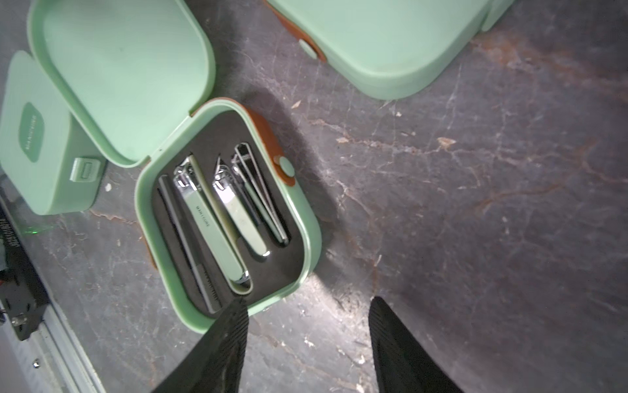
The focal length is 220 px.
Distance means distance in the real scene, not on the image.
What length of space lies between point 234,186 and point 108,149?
0.102 meters

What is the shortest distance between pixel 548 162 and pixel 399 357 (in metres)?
0.094

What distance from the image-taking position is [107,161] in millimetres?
192

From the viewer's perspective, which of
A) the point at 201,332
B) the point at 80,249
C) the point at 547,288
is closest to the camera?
the point at 547,288

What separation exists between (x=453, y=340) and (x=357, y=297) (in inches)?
1.82

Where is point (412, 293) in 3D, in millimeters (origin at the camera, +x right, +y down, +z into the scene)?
(51, 47, 109)

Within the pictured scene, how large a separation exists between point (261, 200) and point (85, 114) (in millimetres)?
147

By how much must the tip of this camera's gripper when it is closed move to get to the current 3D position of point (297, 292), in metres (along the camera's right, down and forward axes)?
(-0.008, 0.006, 0.036)

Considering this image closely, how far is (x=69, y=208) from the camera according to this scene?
0.619ft

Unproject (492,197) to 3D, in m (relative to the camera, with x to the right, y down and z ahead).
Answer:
(0.080, 0.003, 0.096)

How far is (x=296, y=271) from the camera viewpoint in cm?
12.1

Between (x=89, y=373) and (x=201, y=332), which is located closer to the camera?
(x=201, y=332)

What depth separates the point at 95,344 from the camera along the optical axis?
0.687 ft

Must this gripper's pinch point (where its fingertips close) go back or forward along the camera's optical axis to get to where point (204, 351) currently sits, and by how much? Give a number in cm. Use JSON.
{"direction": "back", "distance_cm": 2.9}

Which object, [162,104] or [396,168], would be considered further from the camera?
[162,104]

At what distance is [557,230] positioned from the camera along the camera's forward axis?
3.51 inches

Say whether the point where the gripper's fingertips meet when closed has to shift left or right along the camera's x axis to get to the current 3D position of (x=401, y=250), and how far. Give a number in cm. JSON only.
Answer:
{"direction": "right", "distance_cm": 4.6}

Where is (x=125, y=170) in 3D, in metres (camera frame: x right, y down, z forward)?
(-0.153, -0.016, 0.184)

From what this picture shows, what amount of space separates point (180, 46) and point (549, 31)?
0.178 metres

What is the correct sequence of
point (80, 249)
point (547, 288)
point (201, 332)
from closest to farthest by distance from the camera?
point (547, 288) → point (201, 332) → point (80, 249)

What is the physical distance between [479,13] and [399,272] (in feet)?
0.339

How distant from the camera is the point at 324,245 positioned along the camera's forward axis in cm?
12.4

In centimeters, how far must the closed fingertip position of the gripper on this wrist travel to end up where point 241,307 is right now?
3.0

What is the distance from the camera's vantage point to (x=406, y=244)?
0.358ft

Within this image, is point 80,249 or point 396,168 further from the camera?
point 80,249

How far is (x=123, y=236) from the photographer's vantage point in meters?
0.188

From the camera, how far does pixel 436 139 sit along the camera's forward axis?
0.103 meters
